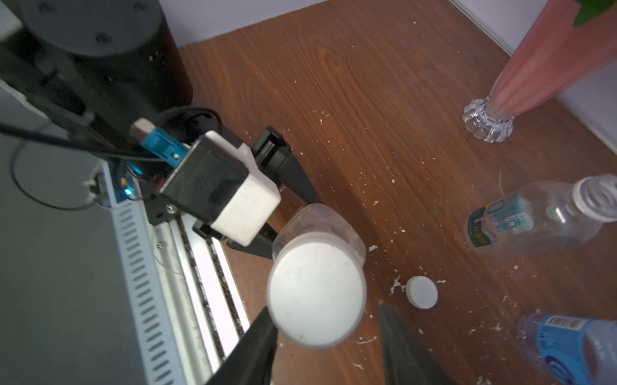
Operator: Looking at this photo, is point (416, 195) or point (123, 68) farther from where the picture was taken? Answer in a sentence.
Robot: The farther one is point (416, 195).
Operator: depth of point (527, 300) relative to point (207, 363), how much more
Tell me briefly.
Robot: 4.6cm more distance.
Operator: From this vantage point, how far off is point (555, 58)? Tell me briefly.
Robot: Maybe 26.2cm.
Operator: Depth to point (82, 200), please. Tell me briefly.
Robot: 33.6cm or so.
Operator: depth from camera for point (164, 222)
Tell me briefly.
Robot: 32.9cm.
Operator: What's the 3D distance point (164, 222) to point (527, 300)? Answer in a sentence.
Robot: The distance is about 55.5cm.
